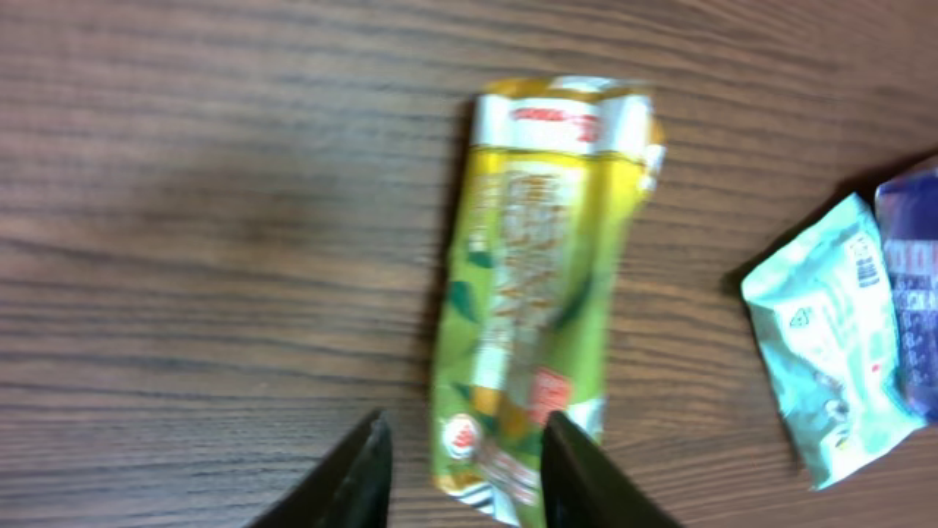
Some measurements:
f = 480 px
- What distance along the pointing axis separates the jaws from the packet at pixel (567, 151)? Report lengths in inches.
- 2.9 inches
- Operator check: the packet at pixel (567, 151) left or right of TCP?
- right
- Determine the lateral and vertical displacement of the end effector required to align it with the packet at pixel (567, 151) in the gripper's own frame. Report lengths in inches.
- right: 1.2 inches and up: 1.6 inches
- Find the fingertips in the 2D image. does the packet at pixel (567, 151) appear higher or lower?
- higher
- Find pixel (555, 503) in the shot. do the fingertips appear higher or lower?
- higher
